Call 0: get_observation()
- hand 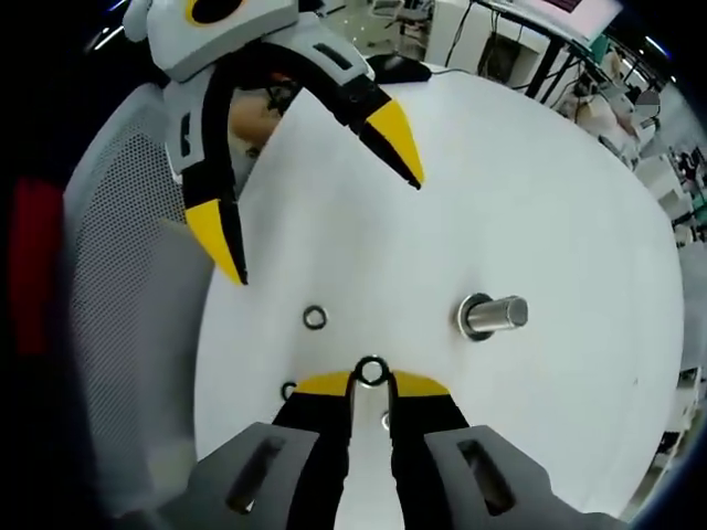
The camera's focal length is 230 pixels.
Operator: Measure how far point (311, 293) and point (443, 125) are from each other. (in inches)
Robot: 9.2
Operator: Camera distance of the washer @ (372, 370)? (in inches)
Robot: 6.3
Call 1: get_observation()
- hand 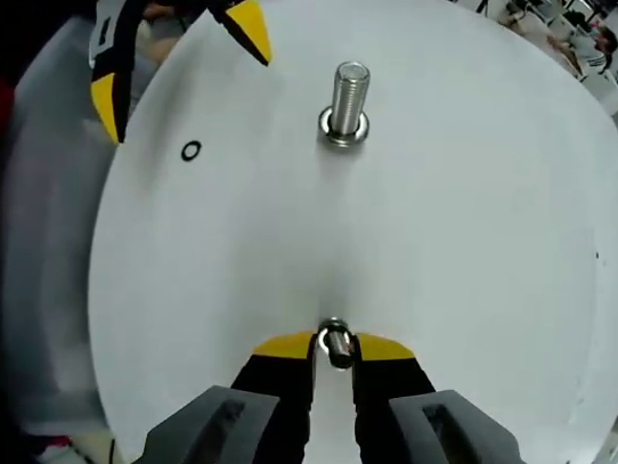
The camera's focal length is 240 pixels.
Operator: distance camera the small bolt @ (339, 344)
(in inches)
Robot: 4.7
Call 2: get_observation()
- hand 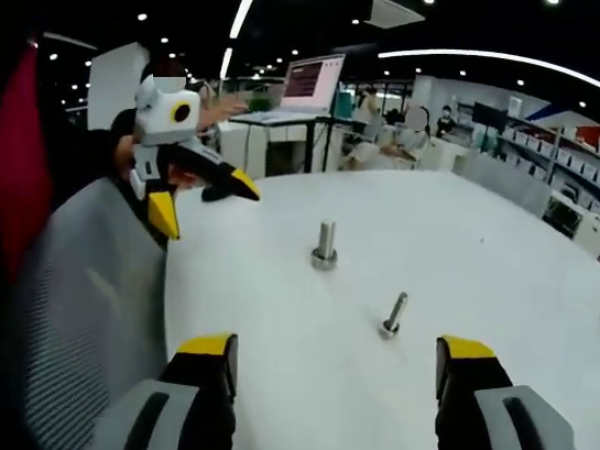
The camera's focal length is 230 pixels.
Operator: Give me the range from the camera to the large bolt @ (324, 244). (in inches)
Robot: 11.9
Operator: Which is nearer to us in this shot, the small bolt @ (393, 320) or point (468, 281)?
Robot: small bolt @ (393, 320)
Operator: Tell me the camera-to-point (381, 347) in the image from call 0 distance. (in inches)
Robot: 6.5
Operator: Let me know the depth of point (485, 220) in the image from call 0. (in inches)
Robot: 7.5
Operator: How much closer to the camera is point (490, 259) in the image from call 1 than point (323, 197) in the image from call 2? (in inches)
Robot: 15.6
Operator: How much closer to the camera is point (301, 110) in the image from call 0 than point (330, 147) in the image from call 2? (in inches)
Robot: 80.3
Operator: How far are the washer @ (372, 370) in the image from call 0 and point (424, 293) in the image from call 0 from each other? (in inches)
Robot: 2.7
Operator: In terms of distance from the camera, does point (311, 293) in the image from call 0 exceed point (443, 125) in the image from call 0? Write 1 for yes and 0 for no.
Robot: 0
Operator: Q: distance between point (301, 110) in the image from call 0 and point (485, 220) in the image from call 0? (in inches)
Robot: 9.7
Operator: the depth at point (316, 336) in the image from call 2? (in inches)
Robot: 8.6
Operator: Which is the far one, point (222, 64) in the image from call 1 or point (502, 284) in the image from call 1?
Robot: point (222, 64) in the image from call 1
